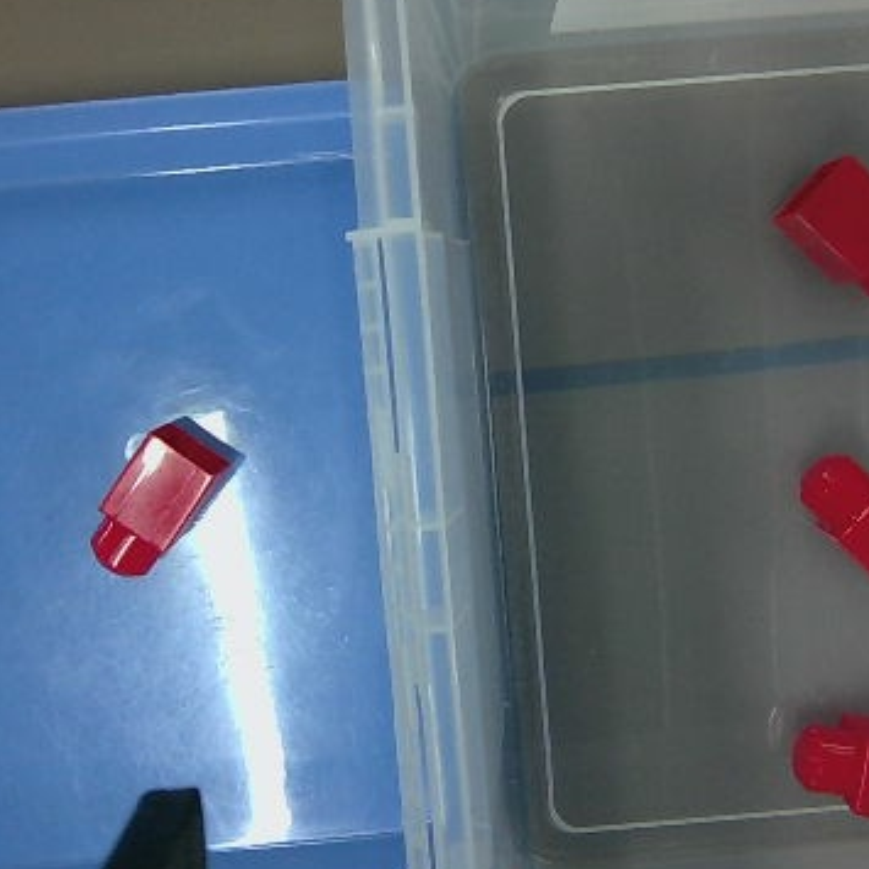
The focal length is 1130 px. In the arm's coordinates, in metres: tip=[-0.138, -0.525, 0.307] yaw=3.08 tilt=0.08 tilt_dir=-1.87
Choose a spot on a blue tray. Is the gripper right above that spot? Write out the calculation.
Blue tray: pixel (1, 294)
Where the gripper would land: (482, 518)
Gap right in the image ~ -0.192 m
Gap up in the image ~ 0.092 m
Image right, in the arm's axes = (cos(yaw), sin(yaw)) = (cos(3.08), sin(3.08)) = (-0.998, 0.062)
Image up, in the arm's axes = (-sin(yaw), cos(yaw)) = (-0.062, -0.998)
Move = gap right * image right + gap up * image up = -0.192 * (-0.998, 0.062) + 0.092 * (-0.062, -0.998) = (0.186, -0.104) m
Target = tip + move = (-0.138, -0.525) + (0.186, -0.104) = (0.048, -0.629) m
Length of the move = sqrt(0.186**2 + (-0.104)**2) = 0.213 m
Lined up (within 0.02 m)? 0.213 >= 0.02, so no
